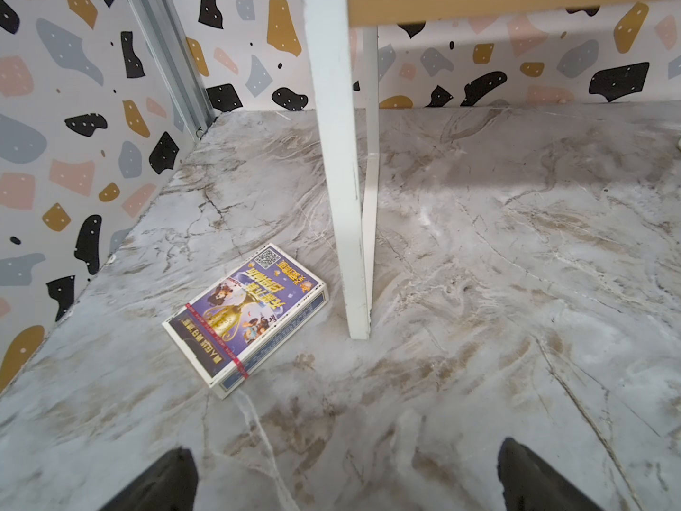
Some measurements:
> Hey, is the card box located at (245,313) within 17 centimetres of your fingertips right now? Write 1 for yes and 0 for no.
1
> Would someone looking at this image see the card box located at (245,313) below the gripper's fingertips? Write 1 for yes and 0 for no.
0
